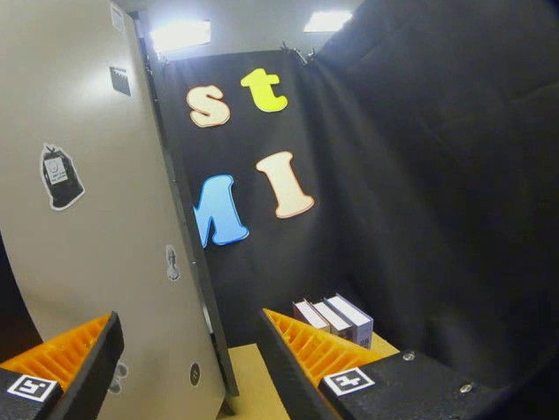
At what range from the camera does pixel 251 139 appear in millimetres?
1158

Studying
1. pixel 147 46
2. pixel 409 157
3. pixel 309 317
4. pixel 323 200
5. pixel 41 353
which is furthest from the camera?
pixel 323 200

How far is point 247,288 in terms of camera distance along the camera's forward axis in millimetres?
983

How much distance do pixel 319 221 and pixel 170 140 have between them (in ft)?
2.748

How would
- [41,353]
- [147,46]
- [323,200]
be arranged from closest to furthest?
1. [41,353]
2. [147,46]
3. [323,200]

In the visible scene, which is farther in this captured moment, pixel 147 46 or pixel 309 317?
pixel 309 317

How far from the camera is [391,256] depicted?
95.7 cm

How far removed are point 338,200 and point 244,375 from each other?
0.792 m

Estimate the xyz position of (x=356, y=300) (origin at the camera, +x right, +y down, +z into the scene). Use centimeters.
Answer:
(33.4, 40.3, 105.5)

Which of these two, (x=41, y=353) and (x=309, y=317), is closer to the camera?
(x=41, y=353)

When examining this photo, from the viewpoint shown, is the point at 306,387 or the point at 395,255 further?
the point at 395,255

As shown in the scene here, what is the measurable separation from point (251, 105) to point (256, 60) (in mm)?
372

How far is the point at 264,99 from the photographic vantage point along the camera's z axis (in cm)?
124.8

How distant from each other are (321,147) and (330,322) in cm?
89.9

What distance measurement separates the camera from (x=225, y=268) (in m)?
0.985

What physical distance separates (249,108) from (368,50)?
2.070 ft

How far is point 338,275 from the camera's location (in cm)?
108.0

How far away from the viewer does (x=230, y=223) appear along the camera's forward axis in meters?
1.035

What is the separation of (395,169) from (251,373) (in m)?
0.845

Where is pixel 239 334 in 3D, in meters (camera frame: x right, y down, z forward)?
(-0.111, 0.514, 0.936)

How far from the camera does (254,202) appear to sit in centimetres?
107.7

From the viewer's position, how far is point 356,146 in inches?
43.02

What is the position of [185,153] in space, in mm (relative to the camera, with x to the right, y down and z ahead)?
(-373, -258, 1067)
